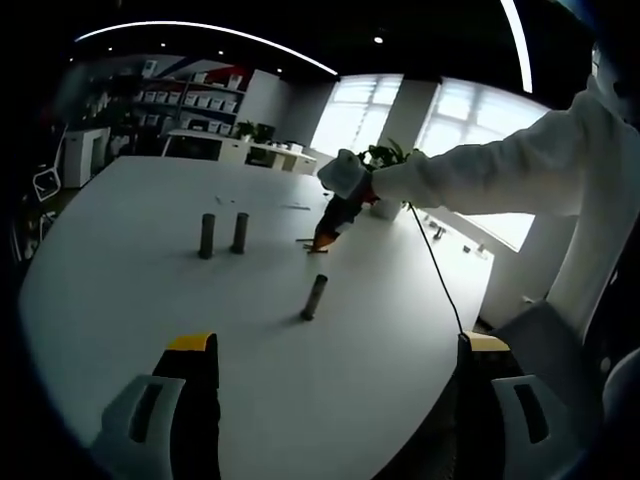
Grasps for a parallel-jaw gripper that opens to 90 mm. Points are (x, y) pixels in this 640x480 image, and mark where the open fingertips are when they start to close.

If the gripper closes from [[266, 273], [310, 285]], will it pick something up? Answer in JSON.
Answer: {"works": false, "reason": "misses"}

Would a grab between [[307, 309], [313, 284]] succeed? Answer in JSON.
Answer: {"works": true}

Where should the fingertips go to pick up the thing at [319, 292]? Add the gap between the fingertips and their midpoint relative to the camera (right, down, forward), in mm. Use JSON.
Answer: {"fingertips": [[292, 295], [335, 299]], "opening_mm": 56, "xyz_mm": [-22, 63, 248]}

